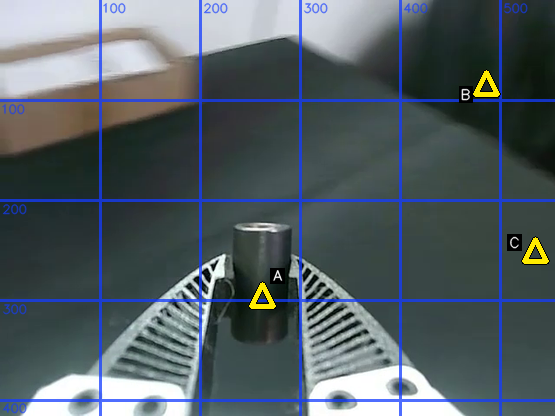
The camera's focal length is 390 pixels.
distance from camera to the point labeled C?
30.5 centimetres.
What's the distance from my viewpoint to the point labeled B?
64.5 centimetres.
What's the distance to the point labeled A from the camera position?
12.3 centimetres.
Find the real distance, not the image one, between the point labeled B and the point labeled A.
66.8 centimetres.
